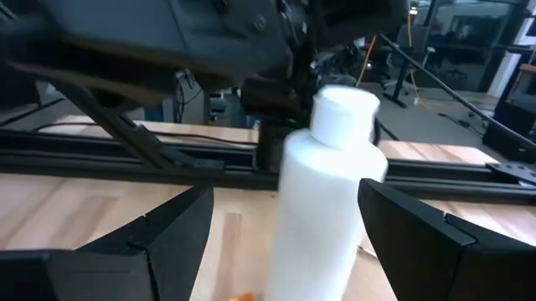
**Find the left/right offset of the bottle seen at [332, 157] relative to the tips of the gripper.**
The lateral offset of the bottle seen at [332, 157] from the gripper fingertips is 18 mm right.

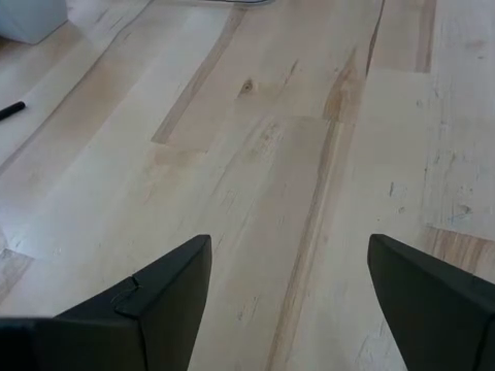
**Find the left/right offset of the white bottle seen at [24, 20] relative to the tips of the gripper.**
The lateral offset of the white bottle seen at [24, 20] from the gripper fingertips is 228 mm left.

